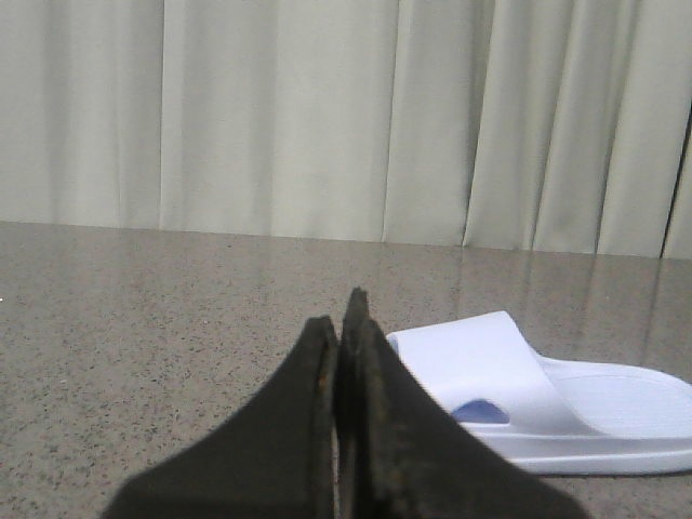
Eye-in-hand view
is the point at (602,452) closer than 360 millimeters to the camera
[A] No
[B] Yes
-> B
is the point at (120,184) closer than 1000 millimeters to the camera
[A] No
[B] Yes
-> B
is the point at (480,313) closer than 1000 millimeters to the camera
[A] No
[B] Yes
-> B
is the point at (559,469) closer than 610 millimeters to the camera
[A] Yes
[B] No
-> A
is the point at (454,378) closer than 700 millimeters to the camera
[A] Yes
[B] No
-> A
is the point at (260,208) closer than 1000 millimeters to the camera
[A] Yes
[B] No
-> A
